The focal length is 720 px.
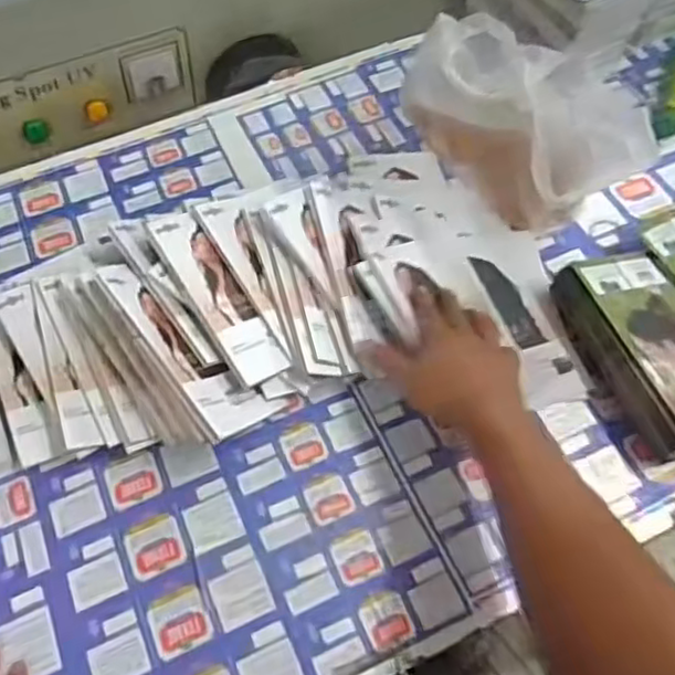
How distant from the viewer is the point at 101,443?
604 mm

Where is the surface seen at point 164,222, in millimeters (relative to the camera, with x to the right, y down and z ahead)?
(-165, -110, 648)

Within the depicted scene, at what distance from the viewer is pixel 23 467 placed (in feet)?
1.983

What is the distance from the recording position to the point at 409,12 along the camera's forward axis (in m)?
0.878

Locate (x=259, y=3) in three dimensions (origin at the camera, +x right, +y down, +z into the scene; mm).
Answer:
(-94, -388, 782)

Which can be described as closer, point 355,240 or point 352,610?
point 352,610

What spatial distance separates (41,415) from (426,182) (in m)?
0.448

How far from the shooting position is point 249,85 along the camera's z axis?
821mm

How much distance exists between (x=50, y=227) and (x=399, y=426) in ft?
1.349

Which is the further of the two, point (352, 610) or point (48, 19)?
point (48, 19)

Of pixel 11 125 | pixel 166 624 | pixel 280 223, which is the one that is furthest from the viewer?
pixel 11 125

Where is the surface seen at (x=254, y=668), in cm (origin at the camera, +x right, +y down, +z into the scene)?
(-6.7, 23.8, 56.6)

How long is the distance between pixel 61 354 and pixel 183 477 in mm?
154

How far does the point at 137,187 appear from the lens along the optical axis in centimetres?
75.4

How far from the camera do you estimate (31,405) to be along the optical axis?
24.43 inches

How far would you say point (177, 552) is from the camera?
59.6cm

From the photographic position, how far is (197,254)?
64.6 cm

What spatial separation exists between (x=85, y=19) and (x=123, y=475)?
485 millimetres

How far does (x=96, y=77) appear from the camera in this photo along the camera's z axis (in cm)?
77.3

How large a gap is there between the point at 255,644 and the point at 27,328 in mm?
328

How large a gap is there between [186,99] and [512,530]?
23.89 inches

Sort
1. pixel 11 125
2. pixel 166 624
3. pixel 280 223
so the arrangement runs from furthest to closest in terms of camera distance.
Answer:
pixel 11 125 → pixel 280 223 → pixel 166 624
